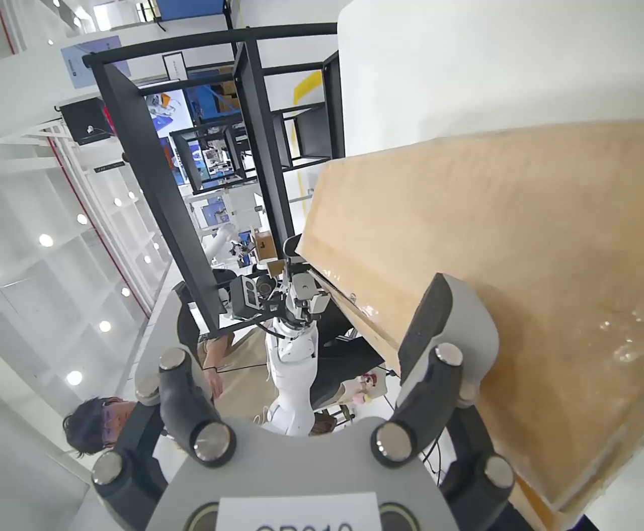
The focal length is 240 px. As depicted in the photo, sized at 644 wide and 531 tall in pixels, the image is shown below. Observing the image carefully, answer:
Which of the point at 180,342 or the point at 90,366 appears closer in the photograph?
the point at 180,342

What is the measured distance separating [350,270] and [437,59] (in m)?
0.294

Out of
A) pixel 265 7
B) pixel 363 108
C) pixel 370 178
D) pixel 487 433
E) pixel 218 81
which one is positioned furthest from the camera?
pixel 265 7

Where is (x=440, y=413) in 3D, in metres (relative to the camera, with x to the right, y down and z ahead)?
(0.034, 0.039, 0.064)

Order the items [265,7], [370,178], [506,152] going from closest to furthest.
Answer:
[506,152] < [370,178] < [265,7]

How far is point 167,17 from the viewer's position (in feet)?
9.652

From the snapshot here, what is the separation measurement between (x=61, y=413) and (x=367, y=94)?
15.873 ft

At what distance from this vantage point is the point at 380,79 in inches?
15.24

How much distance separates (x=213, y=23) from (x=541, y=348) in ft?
15.843

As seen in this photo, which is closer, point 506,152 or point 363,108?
point 506,152

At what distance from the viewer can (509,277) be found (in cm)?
10.4

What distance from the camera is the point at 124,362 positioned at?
14.324 ft

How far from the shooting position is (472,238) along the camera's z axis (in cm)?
12.0

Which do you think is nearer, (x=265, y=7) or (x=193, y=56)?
(x=265, y=7)

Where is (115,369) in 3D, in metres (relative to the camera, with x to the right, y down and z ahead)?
(-3.451, 1.805, 4.151)

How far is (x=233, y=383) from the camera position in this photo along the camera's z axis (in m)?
0.884

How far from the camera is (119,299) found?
4810 millimetres

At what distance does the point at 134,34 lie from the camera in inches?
111.20

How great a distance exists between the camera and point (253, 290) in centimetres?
40.4

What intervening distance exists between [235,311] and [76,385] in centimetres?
480.3

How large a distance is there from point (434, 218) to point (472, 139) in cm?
4.4

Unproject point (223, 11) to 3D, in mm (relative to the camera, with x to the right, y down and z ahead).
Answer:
(-1264, -3538, 3109)

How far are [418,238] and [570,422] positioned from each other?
0.351 ft
